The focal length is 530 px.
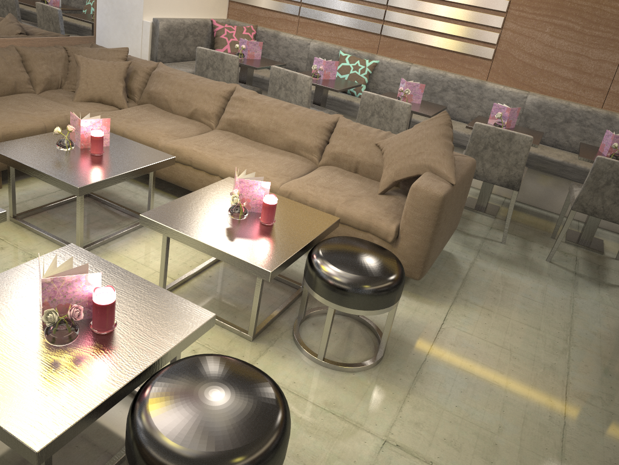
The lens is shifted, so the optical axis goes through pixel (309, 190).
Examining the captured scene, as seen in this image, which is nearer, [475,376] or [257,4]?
[475,376]

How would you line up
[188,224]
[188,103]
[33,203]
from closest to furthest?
[188,224] → [33,203] → [188,103]

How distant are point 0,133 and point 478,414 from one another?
2.80 m

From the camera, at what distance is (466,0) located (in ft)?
15.4

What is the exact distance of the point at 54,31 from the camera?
4028 mm

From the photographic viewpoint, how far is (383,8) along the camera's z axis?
5.06m

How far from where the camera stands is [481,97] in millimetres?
4708

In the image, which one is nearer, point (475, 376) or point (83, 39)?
point (475, 376)

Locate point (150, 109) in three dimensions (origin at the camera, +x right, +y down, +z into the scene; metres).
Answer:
(-1.11, -0.56, 3.73)

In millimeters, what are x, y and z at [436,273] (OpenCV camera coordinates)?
(736, 482, 3108)

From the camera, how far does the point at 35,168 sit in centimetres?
251

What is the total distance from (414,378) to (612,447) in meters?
0.78

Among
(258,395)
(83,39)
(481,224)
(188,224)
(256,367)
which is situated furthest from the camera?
(83,39)

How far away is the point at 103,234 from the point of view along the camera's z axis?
2.87 m

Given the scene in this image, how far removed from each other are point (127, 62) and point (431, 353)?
9.24ft

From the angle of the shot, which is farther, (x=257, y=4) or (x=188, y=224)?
(x=257, y=4)

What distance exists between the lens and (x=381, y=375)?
7.28ft

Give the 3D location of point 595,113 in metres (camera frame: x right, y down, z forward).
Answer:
(2.33, -0.62, 4.34)

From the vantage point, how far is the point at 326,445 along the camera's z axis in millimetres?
1837

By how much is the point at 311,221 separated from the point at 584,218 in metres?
2.88

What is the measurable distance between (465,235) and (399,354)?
1.54 m

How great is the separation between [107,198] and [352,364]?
1.88 m

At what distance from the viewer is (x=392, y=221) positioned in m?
2.73
